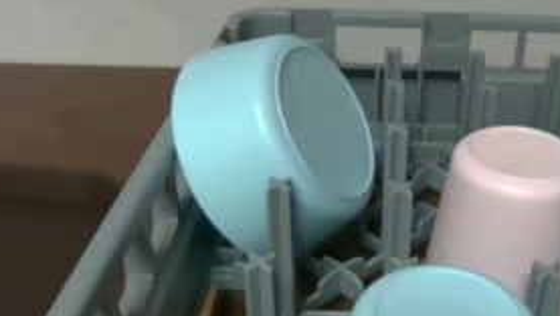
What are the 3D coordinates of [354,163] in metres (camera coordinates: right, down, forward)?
(0.039, 0.003, 0.336)

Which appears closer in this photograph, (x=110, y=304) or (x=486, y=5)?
(x=110, y=304)

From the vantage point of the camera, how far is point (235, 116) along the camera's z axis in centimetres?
30.0

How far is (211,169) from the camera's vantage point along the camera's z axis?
0.301 m

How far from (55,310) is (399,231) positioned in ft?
0.600

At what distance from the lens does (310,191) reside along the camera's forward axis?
0.298 metres

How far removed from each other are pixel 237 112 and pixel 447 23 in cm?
21.8

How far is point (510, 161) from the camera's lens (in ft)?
0.842

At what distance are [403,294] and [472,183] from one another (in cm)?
8.4

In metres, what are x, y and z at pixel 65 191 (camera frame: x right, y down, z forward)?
(-0.133, 0.021, 0.442)

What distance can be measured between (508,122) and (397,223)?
179 millimetres

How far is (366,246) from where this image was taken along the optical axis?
0.373 m

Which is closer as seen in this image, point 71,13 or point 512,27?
point 512,27

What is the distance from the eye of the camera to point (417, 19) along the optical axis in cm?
45.2

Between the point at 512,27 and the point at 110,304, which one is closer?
the point at 110,304

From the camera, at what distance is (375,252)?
1.211 ft

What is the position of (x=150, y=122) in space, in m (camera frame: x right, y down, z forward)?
(-0.098, -0.028, 0.535)

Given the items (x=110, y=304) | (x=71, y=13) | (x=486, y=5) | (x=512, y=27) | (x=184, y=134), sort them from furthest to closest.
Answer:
(x=71, y=13)
(x=486, y=5)
(x=512, y=27)
(x=184, y=134)
(x=110, y=304)

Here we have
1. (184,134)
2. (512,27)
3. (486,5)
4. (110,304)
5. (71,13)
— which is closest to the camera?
(110,304)

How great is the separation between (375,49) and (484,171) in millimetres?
243

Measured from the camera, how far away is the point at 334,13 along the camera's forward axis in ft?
1.510

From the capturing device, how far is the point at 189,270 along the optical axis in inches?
12.32
